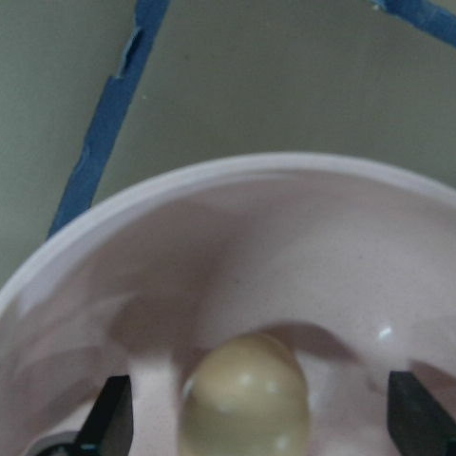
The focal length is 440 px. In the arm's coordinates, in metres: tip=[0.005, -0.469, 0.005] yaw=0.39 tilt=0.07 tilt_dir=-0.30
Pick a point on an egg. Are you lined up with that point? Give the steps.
Egg: pixel (245, 394)
Spot straight below the gripper: (258, 387)
Gap right in the image: about -0.006 m
Gap up in the image: about 0.007 m
Image right, in the arm's axes = (cos(yaw), sin(yaw)) = (cos(0.39), sin(0.39)) = (0.925, 0.380)
Image up, in the arm's axes = (-sin(yaw), cos(yaw)) = (-0.380, 0.925)
Move = gap right * image right + gap up * image up = -0.006 * (0.925, 0.380) + 0.007 * (-0.380, 0.925) = (-0.008, 0.004) m
Target = tip + move = (0.005, -0.469) + (-0.008, 0.004) = (-0.003, -0.465) m
Length of the move = sqrt((-0.008)^2 + 0.004^2) = 0.009 m
Lined up (within 0.02 m)? 0.009 < 0.02, so yes
